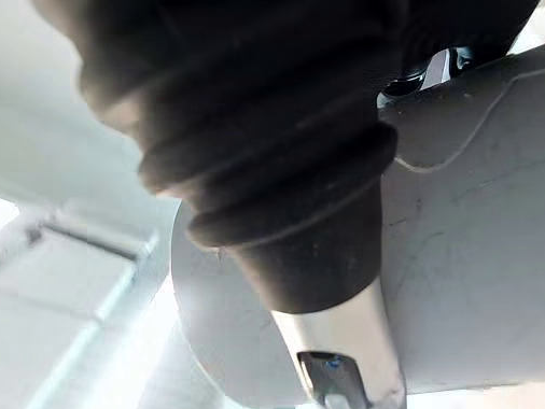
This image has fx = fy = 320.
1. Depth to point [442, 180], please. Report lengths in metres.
0.078 m, roughly.
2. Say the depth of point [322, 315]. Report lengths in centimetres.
Roughly 6.9 cm from the viewpoint.
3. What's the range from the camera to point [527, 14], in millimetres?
It's about 77 mm away.
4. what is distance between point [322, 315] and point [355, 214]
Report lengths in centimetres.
I'd say 2.4 cm.
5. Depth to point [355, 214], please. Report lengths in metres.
I'd estimate 0.062 m.
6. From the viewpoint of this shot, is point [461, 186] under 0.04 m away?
No
